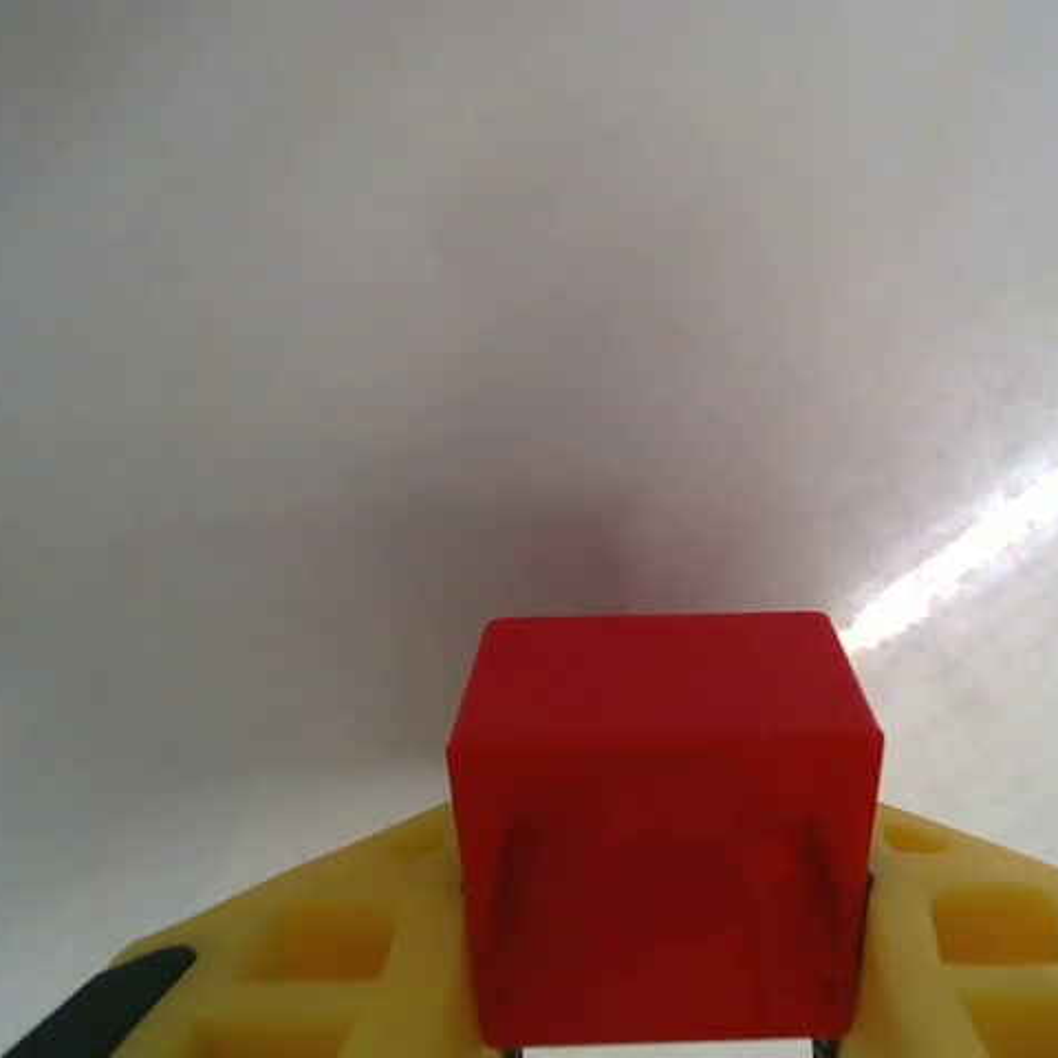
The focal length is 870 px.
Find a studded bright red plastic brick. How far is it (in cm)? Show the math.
Pixel: (666, 776)
Endpoints: (459, 834), (871, 822)
Size in the image = √((871 - 459)² + (834 - 822)²) = 412 px
True size ≈ 3.1 cm
Distance = focal length · true size / size in the image = 870 · 3.1 / 412 = 6.5 cm
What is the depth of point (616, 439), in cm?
9.5
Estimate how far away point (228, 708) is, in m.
0.10
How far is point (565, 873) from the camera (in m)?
0.07
